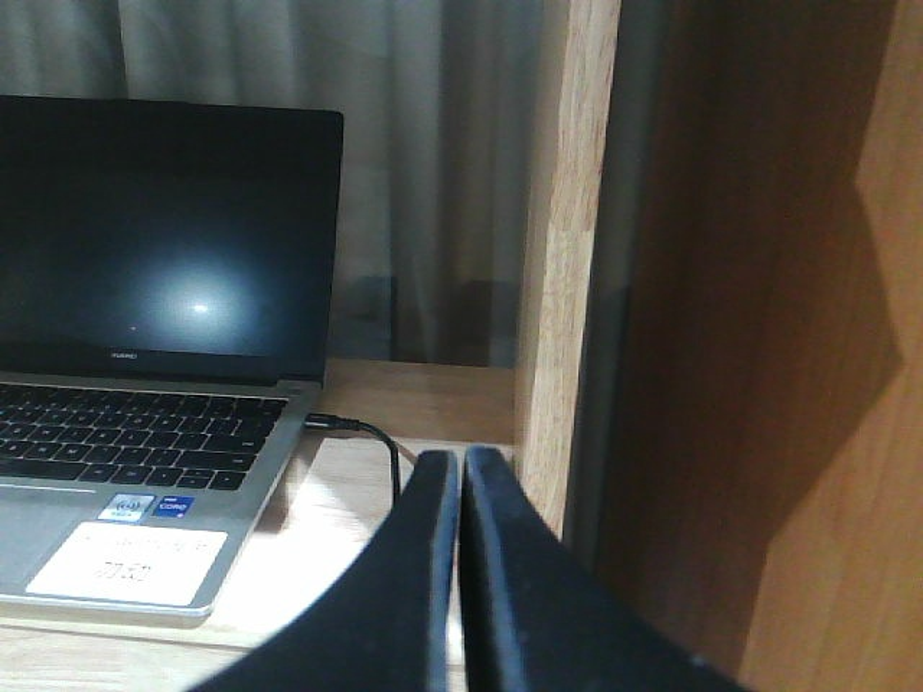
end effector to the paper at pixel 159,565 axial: 7.4 in.
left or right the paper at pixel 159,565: Left.
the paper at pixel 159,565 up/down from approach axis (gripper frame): Down: 6.6 in.
